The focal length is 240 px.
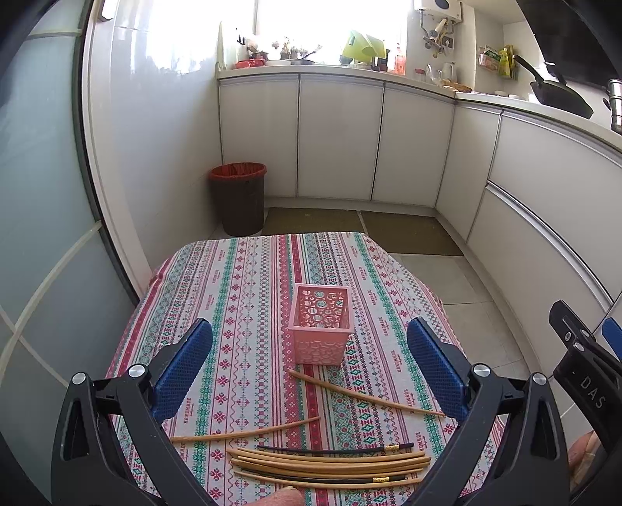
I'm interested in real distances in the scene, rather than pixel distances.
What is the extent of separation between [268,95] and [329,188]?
0.574 meters

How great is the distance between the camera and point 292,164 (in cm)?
115.0

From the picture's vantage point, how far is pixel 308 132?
3.443ft

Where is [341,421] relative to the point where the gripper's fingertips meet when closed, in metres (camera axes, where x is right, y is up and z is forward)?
(0.040, -0.183, 0.126)

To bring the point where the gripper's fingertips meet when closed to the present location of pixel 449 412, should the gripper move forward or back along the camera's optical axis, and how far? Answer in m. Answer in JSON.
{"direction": "back", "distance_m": 0.069}

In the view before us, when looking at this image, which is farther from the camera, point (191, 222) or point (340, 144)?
point (340, 144)

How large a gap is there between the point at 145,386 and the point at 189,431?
0.270m

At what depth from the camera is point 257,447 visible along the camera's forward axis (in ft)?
0.723

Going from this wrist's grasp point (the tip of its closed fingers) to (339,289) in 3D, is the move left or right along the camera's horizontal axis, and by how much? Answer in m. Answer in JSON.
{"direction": "right", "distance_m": 0.038}

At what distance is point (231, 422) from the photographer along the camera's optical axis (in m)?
0.245

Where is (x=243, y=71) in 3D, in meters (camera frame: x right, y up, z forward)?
(-0.315, 0.851, 0.842)

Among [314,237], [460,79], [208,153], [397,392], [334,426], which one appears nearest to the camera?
[334,426]

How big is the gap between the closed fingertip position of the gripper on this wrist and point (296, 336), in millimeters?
159

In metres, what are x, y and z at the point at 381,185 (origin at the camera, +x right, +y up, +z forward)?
(0.372, 0.370, 1.207)

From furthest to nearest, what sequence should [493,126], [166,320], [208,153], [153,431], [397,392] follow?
[208,153] → [493,126] → [166,320] → [397,392] → [153,431]

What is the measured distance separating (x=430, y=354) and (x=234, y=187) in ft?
3.191

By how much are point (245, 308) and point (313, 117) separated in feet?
3.132

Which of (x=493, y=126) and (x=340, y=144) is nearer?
(x=493, y=126)

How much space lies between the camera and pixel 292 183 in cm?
121.5

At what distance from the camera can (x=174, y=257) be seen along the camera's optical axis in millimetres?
519

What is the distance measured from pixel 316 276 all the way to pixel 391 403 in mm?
288

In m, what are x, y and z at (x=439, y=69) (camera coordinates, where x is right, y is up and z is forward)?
(0.889, 1.282, 1.109)

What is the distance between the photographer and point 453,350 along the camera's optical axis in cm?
7.8

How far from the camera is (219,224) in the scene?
46.03 inches

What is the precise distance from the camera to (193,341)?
90 mm

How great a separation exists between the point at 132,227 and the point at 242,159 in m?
0.850
